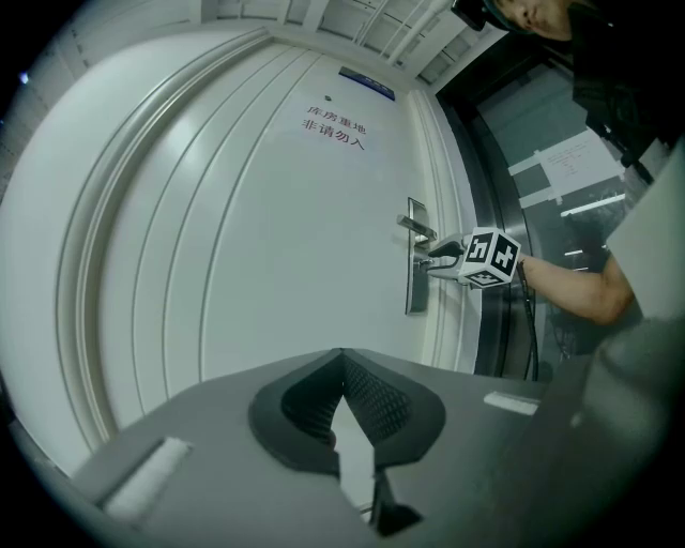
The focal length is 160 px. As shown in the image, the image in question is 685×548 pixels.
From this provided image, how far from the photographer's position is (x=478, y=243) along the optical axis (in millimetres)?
222

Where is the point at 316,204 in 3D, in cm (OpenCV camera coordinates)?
(-5.9, -14.2, 33.4)

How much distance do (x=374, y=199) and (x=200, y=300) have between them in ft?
1.45

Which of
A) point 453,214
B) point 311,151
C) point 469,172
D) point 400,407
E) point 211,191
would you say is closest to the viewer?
point 400,407

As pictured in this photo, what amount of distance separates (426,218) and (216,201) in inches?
21.50

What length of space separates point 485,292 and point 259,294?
28.79 inches

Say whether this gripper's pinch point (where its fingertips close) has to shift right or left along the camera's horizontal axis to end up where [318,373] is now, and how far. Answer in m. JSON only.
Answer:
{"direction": "left", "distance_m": 0.021}

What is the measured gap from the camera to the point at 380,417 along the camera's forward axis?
6.5cm

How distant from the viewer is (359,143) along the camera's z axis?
1.320 ft

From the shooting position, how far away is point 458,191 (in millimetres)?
519

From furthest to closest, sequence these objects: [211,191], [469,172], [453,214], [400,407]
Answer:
[469,172], [453,214], [211,191], [400,407]

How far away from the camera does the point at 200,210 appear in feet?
0.80

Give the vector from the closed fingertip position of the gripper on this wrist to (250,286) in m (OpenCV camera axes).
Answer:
(-0.177, -0.023, 0.162)

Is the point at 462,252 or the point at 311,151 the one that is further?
the point at 311,151

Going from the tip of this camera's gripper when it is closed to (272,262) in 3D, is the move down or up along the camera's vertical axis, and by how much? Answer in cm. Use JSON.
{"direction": "up", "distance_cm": 6.7}

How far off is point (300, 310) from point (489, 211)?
79.0 cm

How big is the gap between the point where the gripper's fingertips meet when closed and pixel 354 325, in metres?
0.24

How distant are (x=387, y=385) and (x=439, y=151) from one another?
77.8 centimetres

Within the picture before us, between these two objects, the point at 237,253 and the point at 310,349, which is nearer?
the point at 237,253

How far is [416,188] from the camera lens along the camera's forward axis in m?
0.47

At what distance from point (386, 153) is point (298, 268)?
451mm

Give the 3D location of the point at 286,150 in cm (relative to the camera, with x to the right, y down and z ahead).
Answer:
(-13.5, -28.5, 32.0)

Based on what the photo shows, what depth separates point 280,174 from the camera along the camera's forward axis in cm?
31.2

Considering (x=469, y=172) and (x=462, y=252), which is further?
(x=469, y=172)

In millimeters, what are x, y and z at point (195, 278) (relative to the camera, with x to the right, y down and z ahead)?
(-270, 16, 233)

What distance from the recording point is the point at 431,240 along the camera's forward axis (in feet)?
1.32

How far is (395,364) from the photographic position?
81mm
